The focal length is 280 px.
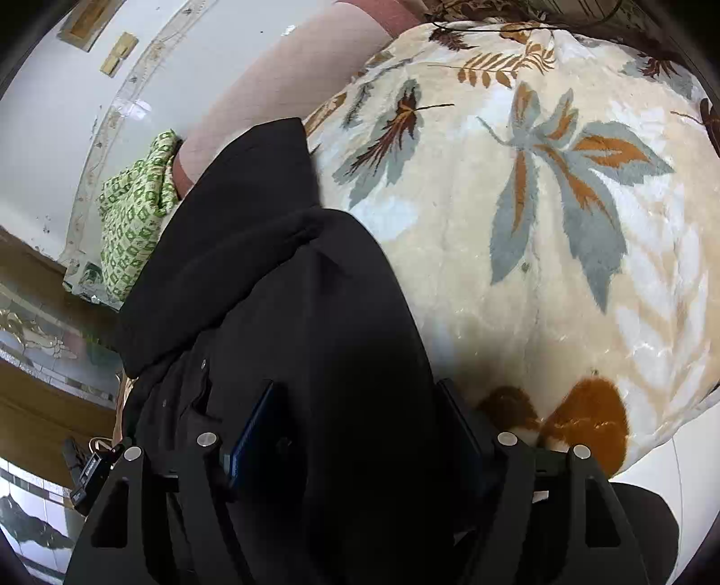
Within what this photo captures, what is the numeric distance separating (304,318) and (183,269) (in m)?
0.20

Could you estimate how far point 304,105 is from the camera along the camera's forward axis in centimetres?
49.4

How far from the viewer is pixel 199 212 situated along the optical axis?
0.24 metres

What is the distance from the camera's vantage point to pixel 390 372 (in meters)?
0.11

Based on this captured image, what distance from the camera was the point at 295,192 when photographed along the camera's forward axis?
231mm

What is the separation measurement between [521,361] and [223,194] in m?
0.28

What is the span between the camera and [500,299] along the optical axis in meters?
0.11

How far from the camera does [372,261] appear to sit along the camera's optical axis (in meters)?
0.15

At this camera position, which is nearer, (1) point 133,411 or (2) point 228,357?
(2) point 228,357

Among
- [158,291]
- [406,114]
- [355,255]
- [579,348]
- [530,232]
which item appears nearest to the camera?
[579,348]

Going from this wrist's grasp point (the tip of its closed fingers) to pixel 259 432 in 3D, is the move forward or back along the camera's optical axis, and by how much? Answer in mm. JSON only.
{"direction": "back", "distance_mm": 44}

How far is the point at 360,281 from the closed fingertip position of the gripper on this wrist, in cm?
5.2

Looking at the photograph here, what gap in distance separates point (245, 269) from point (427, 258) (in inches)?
5.51

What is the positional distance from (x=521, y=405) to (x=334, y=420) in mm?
78

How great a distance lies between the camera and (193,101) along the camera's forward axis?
59.0 cm

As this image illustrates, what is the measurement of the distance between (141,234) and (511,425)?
84.8cm

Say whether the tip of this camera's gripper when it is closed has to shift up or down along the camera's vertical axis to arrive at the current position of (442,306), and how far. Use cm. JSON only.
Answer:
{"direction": "up", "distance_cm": 3.8}

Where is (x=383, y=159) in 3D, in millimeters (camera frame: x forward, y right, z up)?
(216, 24, 132)

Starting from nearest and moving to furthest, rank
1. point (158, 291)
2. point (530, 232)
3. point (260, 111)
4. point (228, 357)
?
point (530, 232) → point (228, 357) → point (158, 291) → point (260, 111)

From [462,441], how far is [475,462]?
0.48 inches

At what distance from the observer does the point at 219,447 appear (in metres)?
0.07

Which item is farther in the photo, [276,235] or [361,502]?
[276,235]

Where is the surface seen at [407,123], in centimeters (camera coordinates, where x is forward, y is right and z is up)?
(20.8, 4.7, 17.0)

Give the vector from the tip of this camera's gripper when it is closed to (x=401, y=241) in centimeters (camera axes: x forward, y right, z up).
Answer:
(3.3, 2.7, 7.8)

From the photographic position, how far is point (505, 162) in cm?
12.7

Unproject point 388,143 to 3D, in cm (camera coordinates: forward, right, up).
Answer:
(21.8, 3.0, 15.2)

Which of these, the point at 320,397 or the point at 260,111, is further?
the point at 260,111
